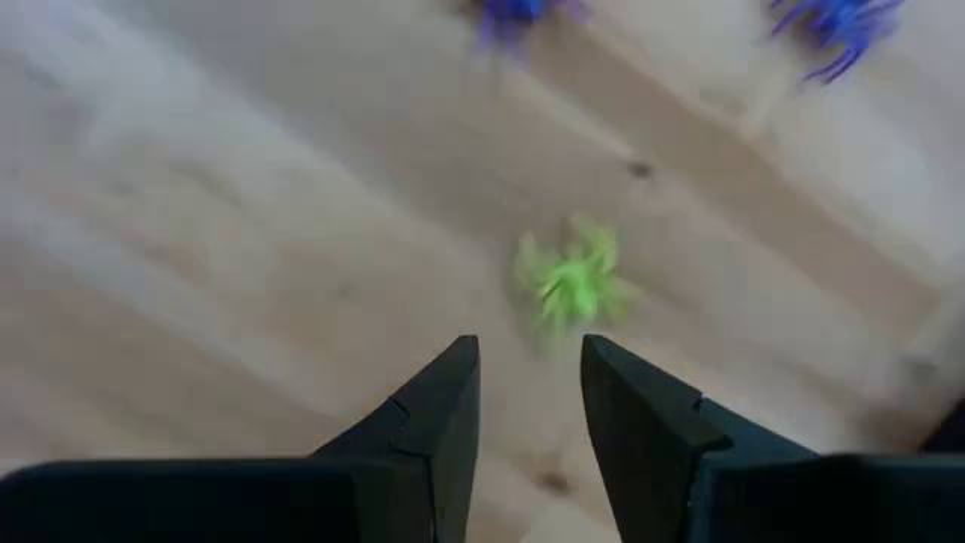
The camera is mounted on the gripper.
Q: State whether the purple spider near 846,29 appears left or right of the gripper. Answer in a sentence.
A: The purple spider near 846,29 lies to the gripper's right.
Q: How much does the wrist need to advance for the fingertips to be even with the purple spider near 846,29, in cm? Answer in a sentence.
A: The along-axis distance from the fingertips to the purple spider near 846,29 works out to 4.4cm.
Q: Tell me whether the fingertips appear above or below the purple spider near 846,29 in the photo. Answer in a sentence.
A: In the photo, the fingertips are below the purple spider near 846,29.
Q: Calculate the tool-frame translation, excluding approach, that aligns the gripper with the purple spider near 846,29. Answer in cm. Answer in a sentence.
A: The alignment correction needed for the purple spider near 846,29 in the tool frame is 8.2cm to the right and 7.0cm up.
